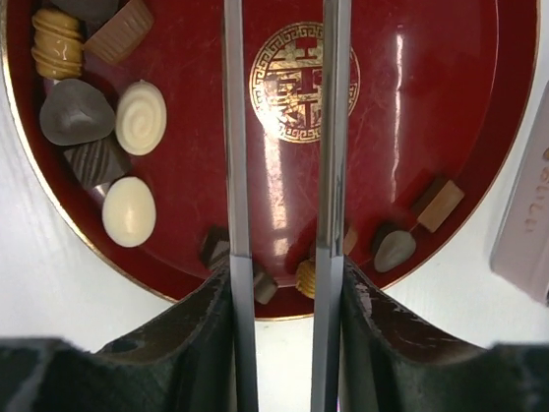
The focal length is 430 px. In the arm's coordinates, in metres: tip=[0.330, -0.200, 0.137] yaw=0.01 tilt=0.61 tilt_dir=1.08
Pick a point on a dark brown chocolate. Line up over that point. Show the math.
Dark brown chocolate: at (100, 162)
Where the gripper would land: (225, 171)
Gap right in the image ~ -0.067 m
Gap up in the image ~ 0.016 m
Image right, in the arm's axes = (cos(yaw), sin(yaw)) = (cos(0.01), sin(0.01)) = (1.000, 0.010)
Image up, in the arm's axes = (-sin(yaw), cos(yaw)) = (-0.010, 1.000)
Move = gap right * image right + gap up * image up = -0.067 * (1.000, 0.010) + 0.016 * (-0.010, 1.000) = (-0.067, 0.015) m
Target = tip + move = (0.330, -0.200) + (-0.067, 0.015) = (0.263, -0.185) m
Distance to move = sqrt((-0.067)**2 + 0.015**2) = 0.069 m
Lined up to begin with (within 0.02 m)? 0.069 >= 0.02, so no
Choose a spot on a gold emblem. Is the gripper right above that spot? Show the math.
Gold emblem: at (285, 78)
Where the gripper would land: (225, 171)
Gap right in the image ~ 0.039 m
Gap up in the image ~ 0.054 m
Image right, in the arm's axes = (cos(yaw), sin(yaw)) = (cos(0.01), sin(0.01)) = (1.000, 0.010)
Image up, in the arm's axes = (-sin(yaw), cos(yaw)) = (-0.010, 1.000)
Move = gap right * image right + gap up * image up = 0.039 * (1.000, 0.010) + 0.054 * (-0.010, 1.000) = (0.038, 0.054) m
Target = tip + move = (0.330, -0.200) + (0.038, 0.054) = (0.368, -0.146) m
Distance to move = sqrt(0.038**2 + 0.054**2) = 0.066 m
Lined up (within 0.02 m)? 0.066 >= 0.02, so no
